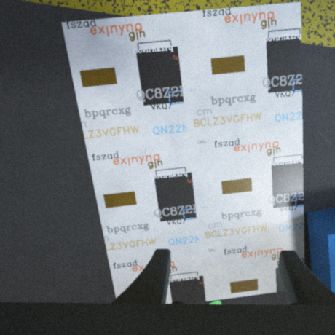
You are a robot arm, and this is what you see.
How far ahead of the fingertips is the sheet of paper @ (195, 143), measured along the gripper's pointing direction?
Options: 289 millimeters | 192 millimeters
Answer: 192 millimeters
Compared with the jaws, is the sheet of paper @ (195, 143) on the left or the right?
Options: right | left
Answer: left
